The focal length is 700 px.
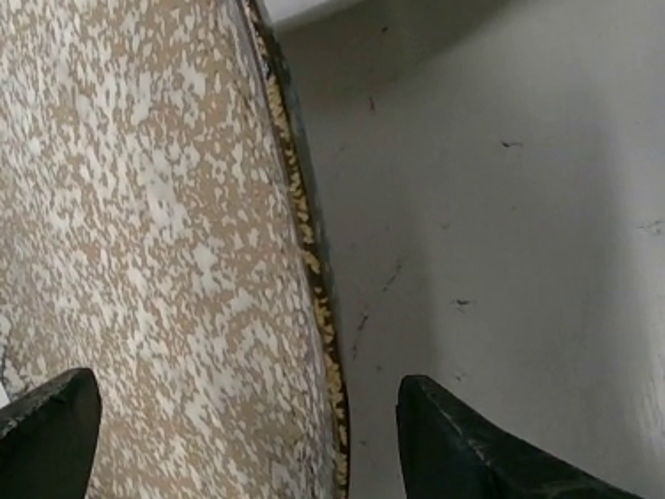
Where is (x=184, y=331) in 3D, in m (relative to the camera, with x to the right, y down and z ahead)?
(-0.036, 0.020, 0.166)

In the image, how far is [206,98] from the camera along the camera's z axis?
0.458ft

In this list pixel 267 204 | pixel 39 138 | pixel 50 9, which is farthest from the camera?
pixel 39 138

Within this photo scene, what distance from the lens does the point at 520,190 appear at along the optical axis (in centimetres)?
21.6

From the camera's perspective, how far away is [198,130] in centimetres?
14.4

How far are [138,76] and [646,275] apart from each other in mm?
138

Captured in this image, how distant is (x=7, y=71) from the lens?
0.707 ft

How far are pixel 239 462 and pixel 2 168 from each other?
0.465 feet

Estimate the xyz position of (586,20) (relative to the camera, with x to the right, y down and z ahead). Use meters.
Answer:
(0.076, -0.068, 0.221)

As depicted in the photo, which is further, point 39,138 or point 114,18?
point 39,138

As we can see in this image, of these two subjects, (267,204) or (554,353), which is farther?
(554,353)

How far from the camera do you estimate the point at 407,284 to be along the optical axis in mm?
227

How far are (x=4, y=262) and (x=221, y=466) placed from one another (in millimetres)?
133

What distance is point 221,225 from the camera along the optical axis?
14.5 centimetres

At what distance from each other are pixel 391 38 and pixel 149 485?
175 mm

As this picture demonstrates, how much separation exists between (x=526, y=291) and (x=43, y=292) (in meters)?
0.15

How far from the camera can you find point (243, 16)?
11.6 cm

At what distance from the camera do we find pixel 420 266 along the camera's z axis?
226 mm

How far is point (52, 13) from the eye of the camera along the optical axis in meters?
0.18

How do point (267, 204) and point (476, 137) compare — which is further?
point (476, 137)

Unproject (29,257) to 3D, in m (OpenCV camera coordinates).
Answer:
(-0.105, 0.003, 0.232)

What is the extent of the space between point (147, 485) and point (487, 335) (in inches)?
4.42

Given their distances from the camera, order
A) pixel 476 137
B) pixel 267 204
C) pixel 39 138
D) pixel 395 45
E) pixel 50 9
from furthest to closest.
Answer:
1. pixel 395 45
2. pixel 476 137
3. pixel 39 138
4. pixel 50 9
5. pixel 267 204
